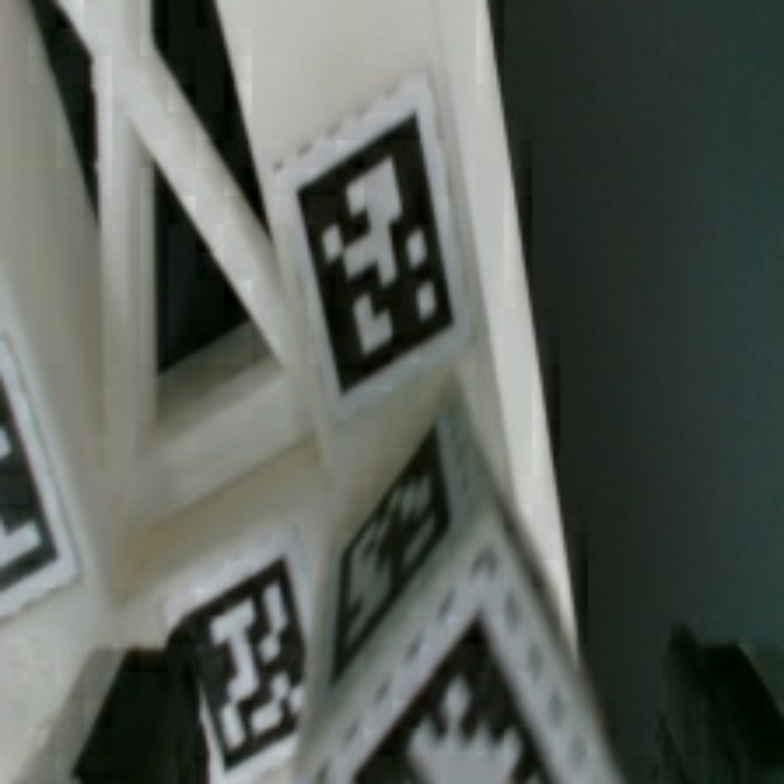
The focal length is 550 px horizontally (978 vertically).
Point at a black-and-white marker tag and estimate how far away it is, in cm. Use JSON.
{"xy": [369, 204], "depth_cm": 8.3}
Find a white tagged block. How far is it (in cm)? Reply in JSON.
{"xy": [442, 656], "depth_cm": 6.4}
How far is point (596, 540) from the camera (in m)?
0.214
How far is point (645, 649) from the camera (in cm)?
22.5
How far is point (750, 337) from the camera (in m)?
0.202
